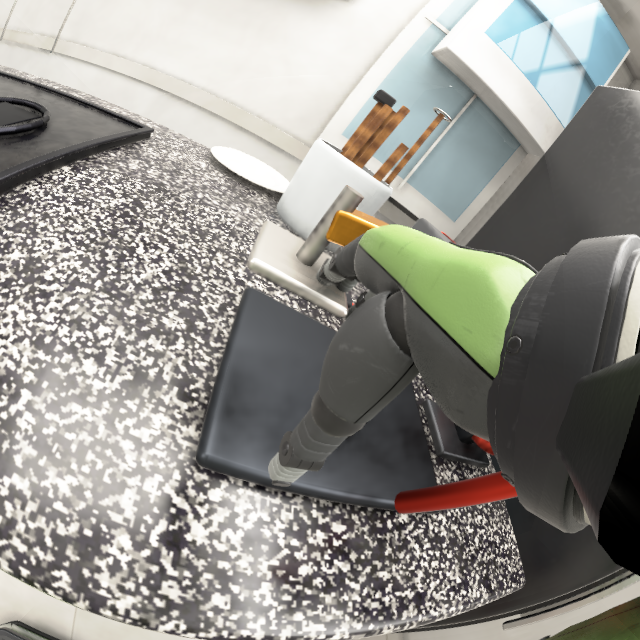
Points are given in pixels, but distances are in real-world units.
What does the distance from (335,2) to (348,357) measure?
60.30 inches

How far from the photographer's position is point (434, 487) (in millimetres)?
216

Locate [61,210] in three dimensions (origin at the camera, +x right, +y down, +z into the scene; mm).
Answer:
(-325, -137, 279)

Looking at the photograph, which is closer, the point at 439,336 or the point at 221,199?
the point at 439,336

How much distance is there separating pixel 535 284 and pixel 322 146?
61.9 cm

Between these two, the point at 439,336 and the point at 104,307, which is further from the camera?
the point at 104,307

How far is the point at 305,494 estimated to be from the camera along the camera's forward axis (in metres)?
0.231

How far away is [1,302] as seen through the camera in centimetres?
16.9

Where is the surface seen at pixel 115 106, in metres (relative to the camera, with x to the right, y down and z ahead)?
(-0.600, -0.626, 0.622)

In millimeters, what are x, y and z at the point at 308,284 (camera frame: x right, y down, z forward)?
(-8, -24, 211)

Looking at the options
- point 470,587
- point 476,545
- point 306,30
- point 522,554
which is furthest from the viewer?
point 306,30

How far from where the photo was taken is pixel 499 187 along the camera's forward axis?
4.169 feet

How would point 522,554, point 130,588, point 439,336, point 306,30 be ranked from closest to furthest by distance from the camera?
point 439,336, point 130,588, point 522,554, point 306,30

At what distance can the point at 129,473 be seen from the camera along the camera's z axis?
0.557 feet

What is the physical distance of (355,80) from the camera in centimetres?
105.9

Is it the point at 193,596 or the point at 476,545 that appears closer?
the point at 193,596

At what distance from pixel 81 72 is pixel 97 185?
4.745 feet

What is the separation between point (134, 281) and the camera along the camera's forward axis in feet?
0.956

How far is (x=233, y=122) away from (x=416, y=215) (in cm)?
95.6

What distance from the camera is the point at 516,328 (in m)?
0.050

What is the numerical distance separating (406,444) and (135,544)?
11.75 inches

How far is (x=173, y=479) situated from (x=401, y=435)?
258mm

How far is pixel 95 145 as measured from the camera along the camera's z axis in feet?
1.255
